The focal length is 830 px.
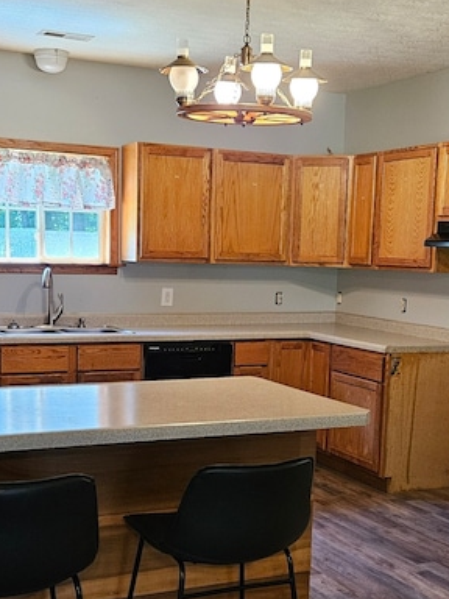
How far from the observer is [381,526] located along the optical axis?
4.38 meters

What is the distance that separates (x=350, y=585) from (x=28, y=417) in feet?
6.09

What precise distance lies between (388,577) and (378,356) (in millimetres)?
1642

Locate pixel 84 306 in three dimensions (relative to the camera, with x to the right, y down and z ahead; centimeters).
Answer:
(-95, 6, 568)

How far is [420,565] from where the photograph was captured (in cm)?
383

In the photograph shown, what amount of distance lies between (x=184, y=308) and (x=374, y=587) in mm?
2893

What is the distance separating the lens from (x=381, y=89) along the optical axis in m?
5.99

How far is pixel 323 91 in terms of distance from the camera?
6.27 m

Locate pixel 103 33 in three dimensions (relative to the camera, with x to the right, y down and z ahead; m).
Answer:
(-0.67, -1.48, 4.79)

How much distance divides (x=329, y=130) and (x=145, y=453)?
13.9 feet

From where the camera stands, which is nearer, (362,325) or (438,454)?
(438,454)

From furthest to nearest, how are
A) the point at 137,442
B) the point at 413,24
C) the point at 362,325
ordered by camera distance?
the point at 362,325 → the point at 413,24 → the point at 137,442

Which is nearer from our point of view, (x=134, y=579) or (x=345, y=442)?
(x=134, y=579)

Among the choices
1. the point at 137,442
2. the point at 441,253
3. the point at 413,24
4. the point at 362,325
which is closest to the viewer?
the point at 137,442

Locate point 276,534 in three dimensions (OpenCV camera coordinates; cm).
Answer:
(15, 67, 234)

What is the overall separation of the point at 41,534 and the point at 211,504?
1.50ft

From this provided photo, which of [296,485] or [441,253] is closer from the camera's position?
[296,485]

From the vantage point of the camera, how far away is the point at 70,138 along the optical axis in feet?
18.5

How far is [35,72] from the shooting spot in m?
5.50

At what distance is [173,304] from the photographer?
597 centimetres

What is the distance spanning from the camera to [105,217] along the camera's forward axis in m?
5.80

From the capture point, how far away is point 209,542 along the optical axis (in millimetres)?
2252

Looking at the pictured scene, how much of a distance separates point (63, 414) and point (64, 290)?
324 cm
